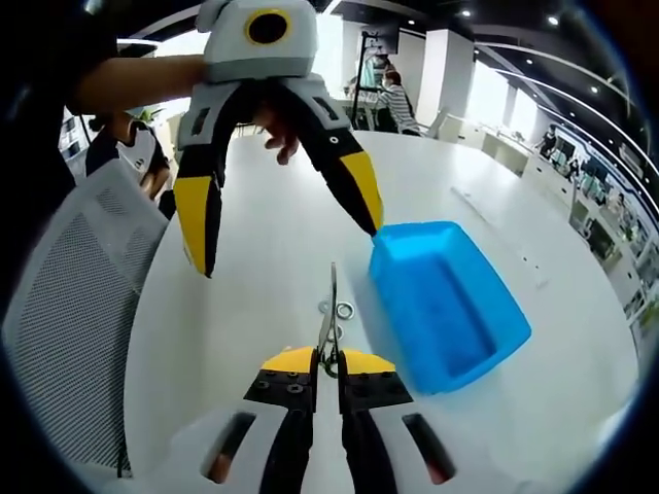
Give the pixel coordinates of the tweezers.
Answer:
[331,314]

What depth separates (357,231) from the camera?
0.296m

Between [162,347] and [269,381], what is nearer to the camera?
[269,381]

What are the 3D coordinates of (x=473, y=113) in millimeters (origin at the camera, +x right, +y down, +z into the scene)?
(2892, -2805, 3053)

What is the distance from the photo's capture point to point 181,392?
12.8 cm

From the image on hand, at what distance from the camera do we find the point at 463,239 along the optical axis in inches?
8.86

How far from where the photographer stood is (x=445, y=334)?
0.186 metres

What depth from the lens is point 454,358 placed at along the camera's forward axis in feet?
0.549

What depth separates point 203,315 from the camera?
0.189 metres

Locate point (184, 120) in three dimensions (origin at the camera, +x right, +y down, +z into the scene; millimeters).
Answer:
(-89, -80, 93)

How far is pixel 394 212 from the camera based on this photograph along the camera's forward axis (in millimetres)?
334

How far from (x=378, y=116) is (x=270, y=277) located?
244.6 centimetres

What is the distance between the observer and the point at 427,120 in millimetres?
3278

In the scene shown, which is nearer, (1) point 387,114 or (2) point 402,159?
(2) point 402,159

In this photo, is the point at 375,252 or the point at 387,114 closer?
the point at 375,252

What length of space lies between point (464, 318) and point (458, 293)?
0.033 m

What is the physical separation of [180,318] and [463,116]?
16.001ft

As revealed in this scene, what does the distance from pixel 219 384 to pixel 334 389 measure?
0.098m
